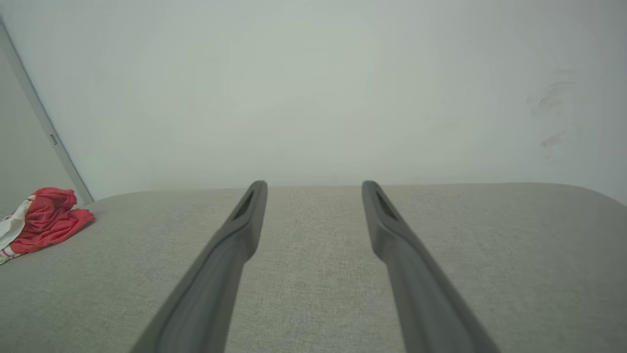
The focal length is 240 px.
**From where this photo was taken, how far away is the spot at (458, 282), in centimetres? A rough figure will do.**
~24 cm

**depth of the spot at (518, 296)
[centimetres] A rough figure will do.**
~22 cm

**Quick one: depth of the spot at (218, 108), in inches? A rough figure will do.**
~25 in

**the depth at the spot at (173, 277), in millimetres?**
~294 mm

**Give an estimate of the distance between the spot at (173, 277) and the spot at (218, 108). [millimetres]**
~470 mm

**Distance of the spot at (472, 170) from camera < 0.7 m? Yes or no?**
Yes

